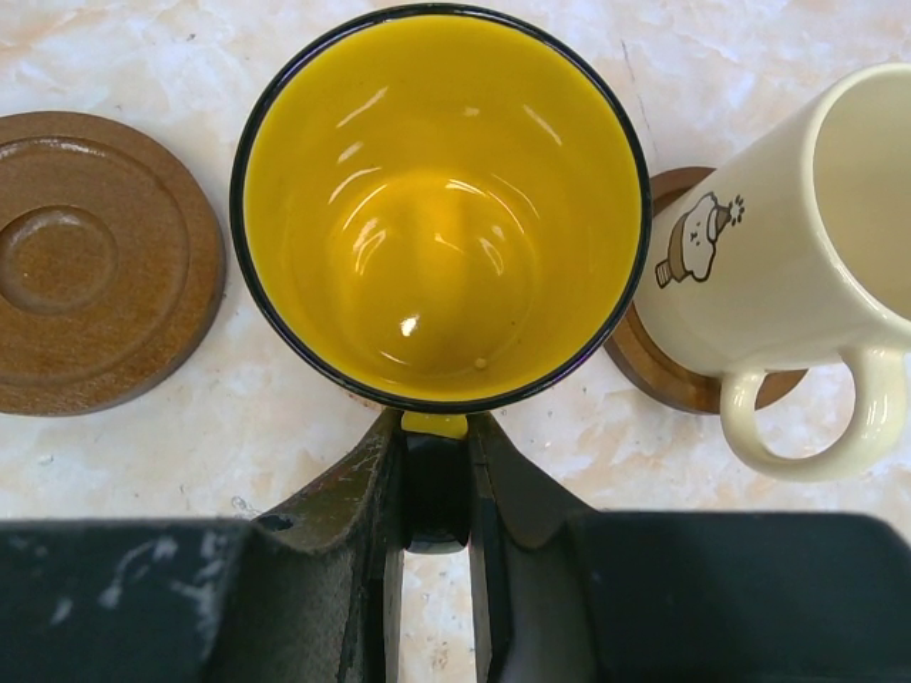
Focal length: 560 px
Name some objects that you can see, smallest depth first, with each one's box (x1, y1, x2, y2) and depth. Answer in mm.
- cream mug: [633, 64, 911, 481]; 147 mm
- brown wooden coaster: [0, 112, 225, 415]; 196 mm
- brown wooden coaster: [605, 166, 806, 414]; 227 mm

